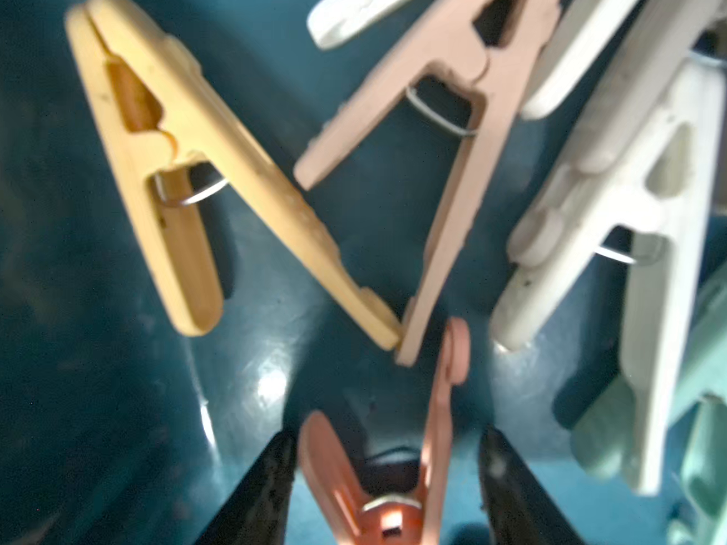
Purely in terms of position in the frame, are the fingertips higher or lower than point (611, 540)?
higher

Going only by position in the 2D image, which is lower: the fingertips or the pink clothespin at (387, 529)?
the pink clothespin at (387, 529)

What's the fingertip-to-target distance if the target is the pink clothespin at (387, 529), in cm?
1.5

